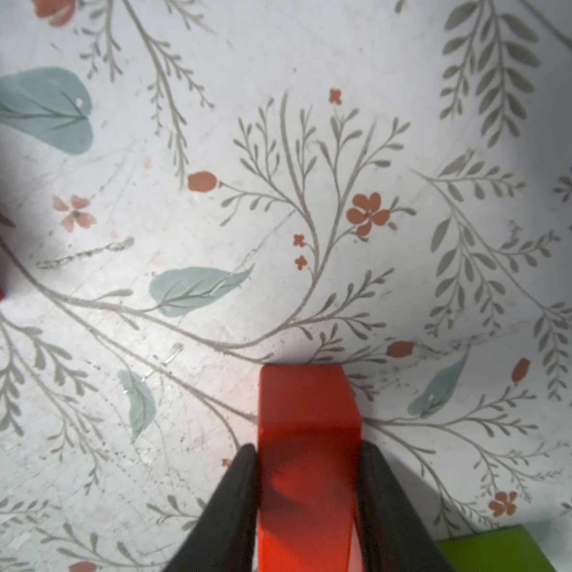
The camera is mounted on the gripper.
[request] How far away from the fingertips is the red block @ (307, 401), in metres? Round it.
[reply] 0.02 m
